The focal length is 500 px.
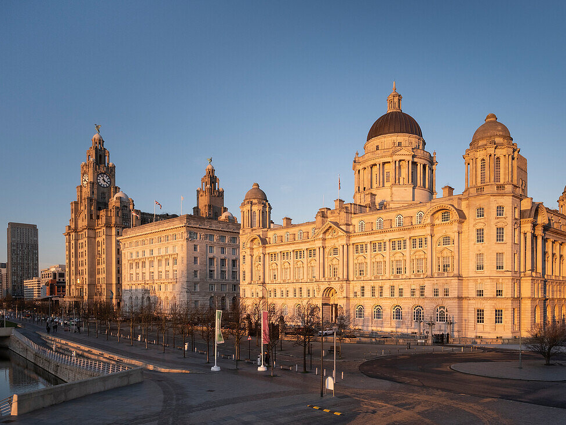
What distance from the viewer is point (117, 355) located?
57.5 m

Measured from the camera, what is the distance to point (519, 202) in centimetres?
7892

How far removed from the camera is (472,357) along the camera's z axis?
5735 centimetres

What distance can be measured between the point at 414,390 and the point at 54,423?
2441 cm

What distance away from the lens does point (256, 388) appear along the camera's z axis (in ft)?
125

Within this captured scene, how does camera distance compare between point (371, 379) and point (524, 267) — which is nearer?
point (371, 379)

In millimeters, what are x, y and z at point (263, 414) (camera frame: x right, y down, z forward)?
(-1120, 11915, 29648)

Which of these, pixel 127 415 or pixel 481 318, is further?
pixel 481 318

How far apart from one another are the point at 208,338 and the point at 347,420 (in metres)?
30.2

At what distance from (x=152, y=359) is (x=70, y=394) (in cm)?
2240

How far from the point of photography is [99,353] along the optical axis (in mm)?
61697

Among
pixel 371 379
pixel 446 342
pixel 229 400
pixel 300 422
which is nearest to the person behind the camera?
pixel 300 422

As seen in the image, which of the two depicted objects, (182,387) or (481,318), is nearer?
(182,387)

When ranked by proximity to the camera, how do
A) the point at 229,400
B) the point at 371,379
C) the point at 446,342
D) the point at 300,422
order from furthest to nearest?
the point at 446,342, the point at 371,379, the point at 229,400, the point at 300,422

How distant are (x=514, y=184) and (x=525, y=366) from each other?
37989 mm

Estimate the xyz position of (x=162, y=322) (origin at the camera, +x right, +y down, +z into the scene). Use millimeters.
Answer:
(-19010, 17391, 79898)

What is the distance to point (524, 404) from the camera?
105ft

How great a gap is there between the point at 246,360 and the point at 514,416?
3288 cm

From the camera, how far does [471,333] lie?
256 ft

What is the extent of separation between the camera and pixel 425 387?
38.8 m

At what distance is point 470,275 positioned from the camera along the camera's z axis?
3108 inches

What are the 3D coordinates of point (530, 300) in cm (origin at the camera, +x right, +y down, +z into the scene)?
(3867, 1377, 7758)

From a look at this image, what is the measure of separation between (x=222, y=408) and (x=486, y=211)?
60.1m
